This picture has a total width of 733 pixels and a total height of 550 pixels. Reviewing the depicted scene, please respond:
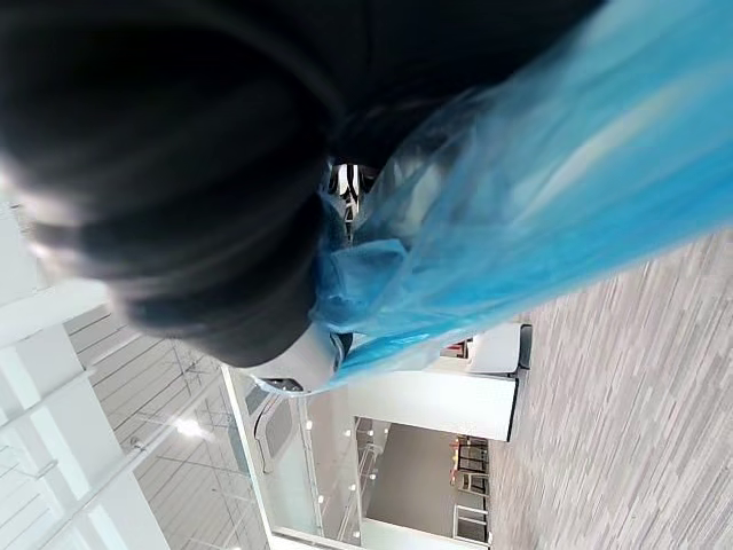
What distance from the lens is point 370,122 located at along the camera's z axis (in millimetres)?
91

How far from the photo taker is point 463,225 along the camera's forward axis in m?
0.086

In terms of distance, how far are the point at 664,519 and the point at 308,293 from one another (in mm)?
1804

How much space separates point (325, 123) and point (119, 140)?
1.49 inches

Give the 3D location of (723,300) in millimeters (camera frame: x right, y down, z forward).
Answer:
(1147, 39, 1058)

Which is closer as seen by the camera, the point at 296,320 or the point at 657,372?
the point at 296,320

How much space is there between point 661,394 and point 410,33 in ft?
5.852

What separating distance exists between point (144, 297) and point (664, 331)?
179.6cm

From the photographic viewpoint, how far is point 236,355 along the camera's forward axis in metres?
0.100

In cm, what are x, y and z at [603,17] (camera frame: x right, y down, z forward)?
(4.7, -5.2, 6.5)

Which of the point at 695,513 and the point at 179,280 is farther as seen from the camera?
the point at 695,513

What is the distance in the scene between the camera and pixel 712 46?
6.2 cm

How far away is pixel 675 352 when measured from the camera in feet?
4.181

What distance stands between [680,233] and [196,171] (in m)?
0.107

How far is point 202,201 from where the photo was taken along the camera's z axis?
7.2 cm

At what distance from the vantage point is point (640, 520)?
1368 millimetres

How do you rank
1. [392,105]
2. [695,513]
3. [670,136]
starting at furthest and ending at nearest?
[695,513]
[392,105]
[670,136]

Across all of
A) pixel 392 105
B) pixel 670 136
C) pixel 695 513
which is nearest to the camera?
pixel 670 136

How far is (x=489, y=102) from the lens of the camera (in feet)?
0.262

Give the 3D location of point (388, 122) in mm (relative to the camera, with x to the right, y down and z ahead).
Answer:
(8, -44, 91)

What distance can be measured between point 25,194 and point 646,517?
6.514ft

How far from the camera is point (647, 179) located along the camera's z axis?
7.0 cm

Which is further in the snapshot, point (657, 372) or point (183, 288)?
point (657, 372)
